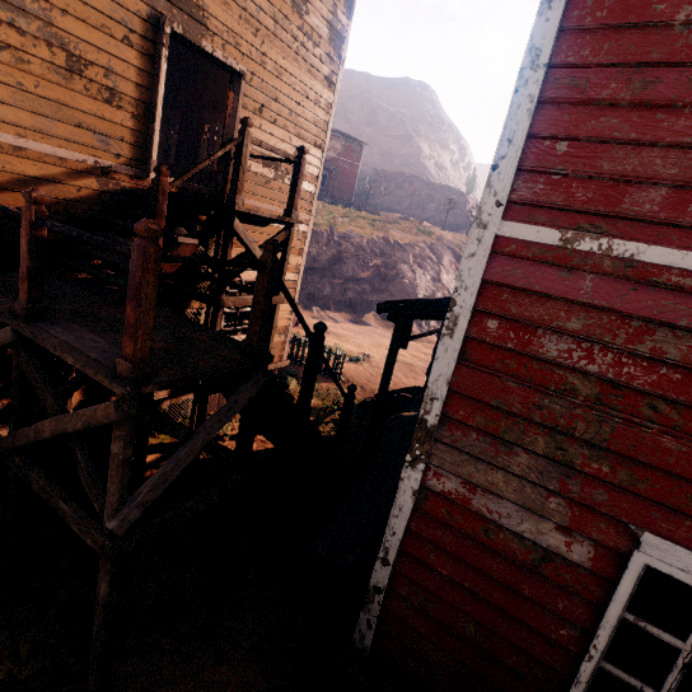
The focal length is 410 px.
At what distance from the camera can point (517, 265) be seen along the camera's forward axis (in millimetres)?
2882

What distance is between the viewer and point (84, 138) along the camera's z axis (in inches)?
217

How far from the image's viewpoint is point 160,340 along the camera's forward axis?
397 centimetres

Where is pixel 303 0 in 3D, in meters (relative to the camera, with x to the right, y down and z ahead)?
(-0.88, -7.04, 8.03)

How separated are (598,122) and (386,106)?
8275 cm

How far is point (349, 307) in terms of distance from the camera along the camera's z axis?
25.7m

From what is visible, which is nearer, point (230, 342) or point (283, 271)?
point (230, 342)

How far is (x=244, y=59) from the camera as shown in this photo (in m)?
7.32

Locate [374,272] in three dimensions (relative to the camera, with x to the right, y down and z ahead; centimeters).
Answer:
(186, -492, 2707)

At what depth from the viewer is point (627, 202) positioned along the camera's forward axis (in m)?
2.54

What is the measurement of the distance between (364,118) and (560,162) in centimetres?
7849

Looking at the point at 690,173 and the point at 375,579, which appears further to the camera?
the point at 375,579

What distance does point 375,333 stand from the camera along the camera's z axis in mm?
22382

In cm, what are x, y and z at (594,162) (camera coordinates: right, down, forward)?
(156, -116, 259)

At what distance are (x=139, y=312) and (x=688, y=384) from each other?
11.7ft

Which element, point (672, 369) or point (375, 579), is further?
point (375, 579)

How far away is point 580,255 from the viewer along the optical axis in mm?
2688

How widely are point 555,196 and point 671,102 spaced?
0.73m

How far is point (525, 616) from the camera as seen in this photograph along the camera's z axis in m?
3.15

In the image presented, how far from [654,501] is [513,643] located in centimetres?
154

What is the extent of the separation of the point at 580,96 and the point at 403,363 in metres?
15.2

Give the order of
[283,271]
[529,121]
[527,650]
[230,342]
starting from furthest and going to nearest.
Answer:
[283,271], [230,342], [527,650], [529,121]

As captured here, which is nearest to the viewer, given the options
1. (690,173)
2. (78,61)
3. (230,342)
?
(690,173)
